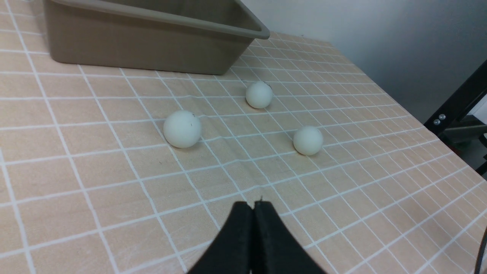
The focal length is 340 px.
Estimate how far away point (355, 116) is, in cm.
64.3
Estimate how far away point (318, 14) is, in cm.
82.4
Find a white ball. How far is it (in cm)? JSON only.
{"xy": [181, 128], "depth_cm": 33.8}
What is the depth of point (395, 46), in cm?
109.4
